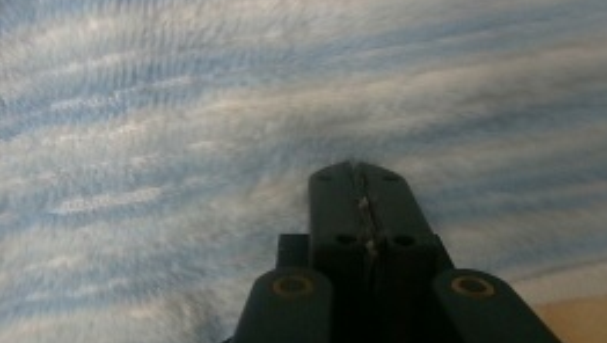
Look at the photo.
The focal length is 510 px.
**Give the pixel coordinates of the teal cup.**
not in this picture

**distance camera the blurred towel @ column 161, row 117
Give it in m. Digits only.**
0.121

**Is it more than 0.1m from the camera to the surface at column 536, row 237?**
yes

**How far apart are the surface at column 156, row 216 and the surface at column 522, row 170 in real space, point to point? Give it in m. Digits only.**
0.091

